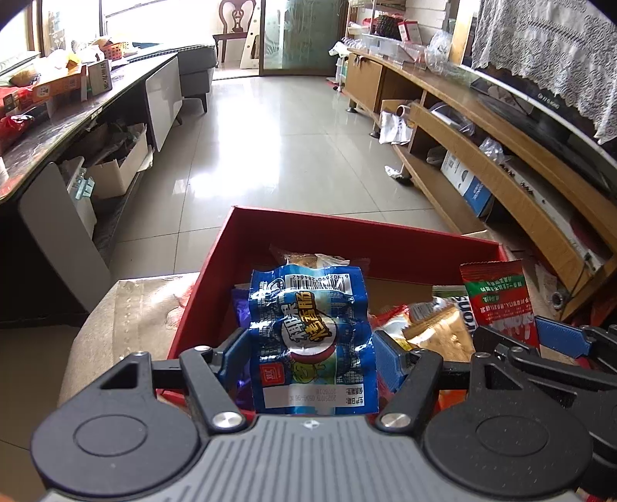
Depth ordering question: the red packet at [498, 297] in front of the spot at [127, 321] relative to the camera?
=> yes
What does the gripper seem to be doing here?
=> It seems to be picking up a packet from, or placing it into, a red box of assorted packets.
Which one's further back, the point at [202, 388] or the point at [147, 310]? Tell me briefly.
=> The point at [147, 310] is further away.
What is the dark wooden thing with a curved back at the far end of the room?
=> A chair
Guess how far the wooden TV cabinet at [482, 154] is from the lens. (in centimeters) Tell me briefly.
=> Its depth is about 51.4 centimeters.
in the picture how much farther away the red box at [359, 231] is than the blue snack packet at [311, 332]
(in centimeters) Tell me briefly.
=> Around 12.1 centimeters deeper.
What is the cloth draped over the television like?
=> It is a pale, lacy fabric with an openwork pattern and a scalloped edge.
